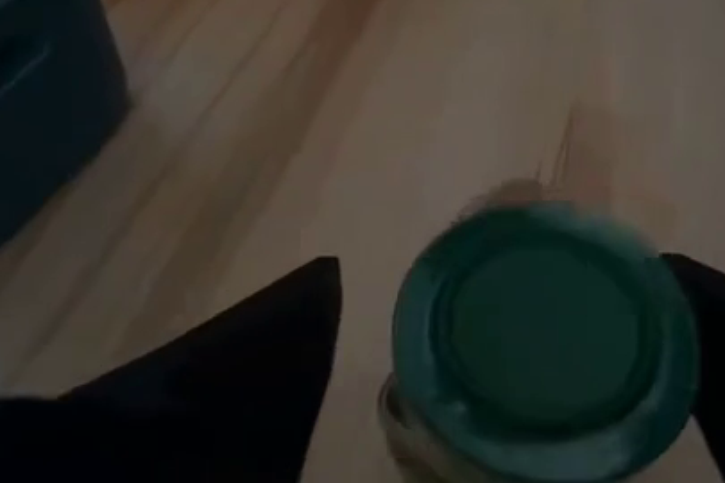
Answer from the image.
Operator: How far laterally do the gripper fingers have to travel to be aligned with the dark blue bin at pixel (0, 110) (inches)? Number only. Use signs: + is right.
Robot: -6.6
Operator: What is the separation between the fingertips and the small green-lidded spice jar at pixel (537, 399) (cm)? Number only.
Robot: 2.8
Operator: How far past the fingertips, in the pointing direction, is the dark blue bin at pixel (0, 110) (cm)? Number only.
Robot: 10.2
